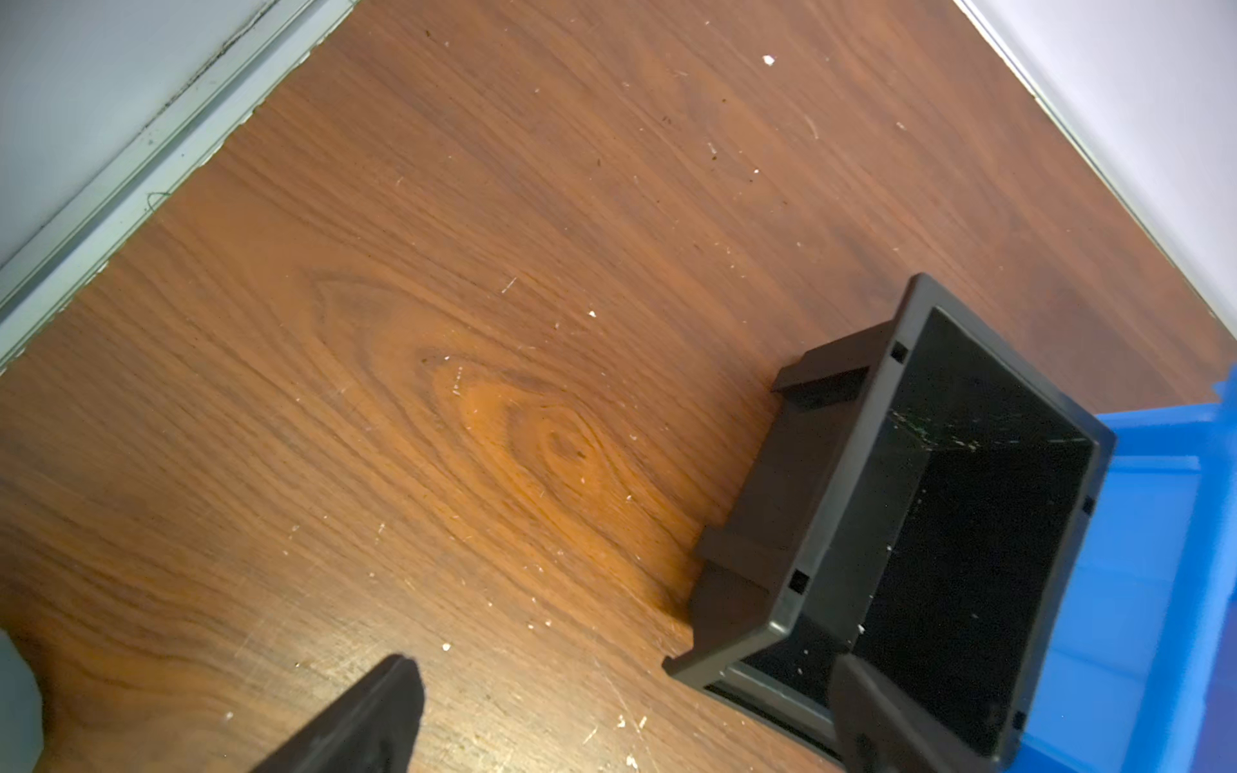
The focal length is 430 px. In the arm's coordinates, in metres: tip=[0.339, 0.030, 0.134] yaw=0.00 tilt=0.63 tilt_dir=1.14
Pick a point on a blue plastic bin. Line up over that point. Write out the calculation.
Blue plastic bin: at (1102, 715)
Where the gripper would land: (549, 557)
Gap right in the picture ≈ 0.182 m
Gap up in the picture ≈ -0.042 m
Picture right, in the arm's axes = (cos(yaw), sin(yaw)) = (cos(0.00), sin(0.00)) = (1.000, 0.000)
Picture up, in the arm's axes = (-sin(yaw), cos(yaw)) = (0.000, 1.000)
Move = gap right × picture right + gap up × picture up = 0.182 × (1.000, 0.000) + (-0.042) × (0.000, 1.000) = (0.182, -0.042) m
New position = tip + move = (0.339, 0.030) + (0.182, -0.042) = (0.521, -0.012) m
Distance to move = √(0.182² + (-0.042)²) = 0.187 m
Already lined up (within 0.02 m)? 0.187 ≥ 0.02, so no
